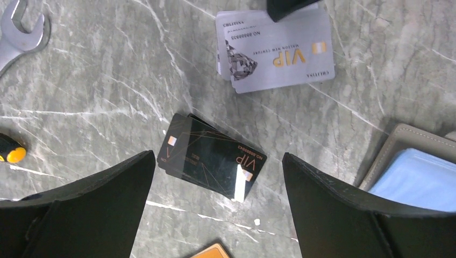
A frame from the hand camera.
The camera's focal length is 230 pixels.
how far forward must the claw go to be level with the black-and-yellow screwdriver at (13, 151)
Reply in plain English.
About 0.051 m along the axis.

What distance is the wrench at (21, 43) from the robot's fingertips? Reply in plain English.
Close to 0.240 m.

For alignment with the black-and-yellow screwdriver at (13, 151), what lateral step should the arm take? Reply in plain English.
Just about 0.218 m left.

